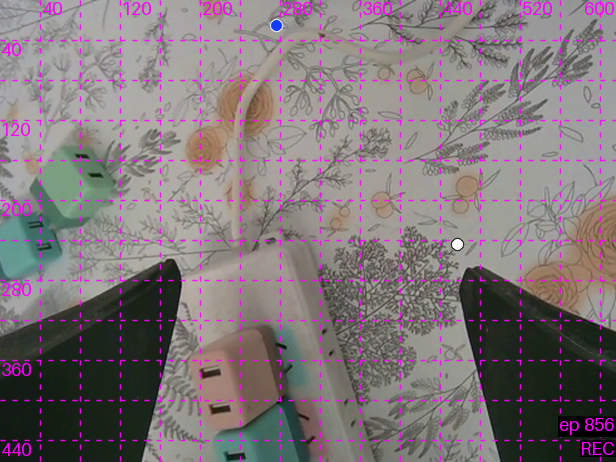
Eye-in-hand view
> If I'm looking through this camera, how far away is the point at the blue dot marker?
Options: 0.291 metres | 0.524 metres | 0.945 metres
0.291 metres
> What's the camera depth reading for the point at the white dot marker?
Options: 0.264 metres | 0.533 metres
0.264 metres
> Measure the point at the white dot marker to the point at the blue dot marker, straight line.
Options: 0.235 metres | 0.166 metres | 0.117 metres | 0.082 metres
0.166 metres
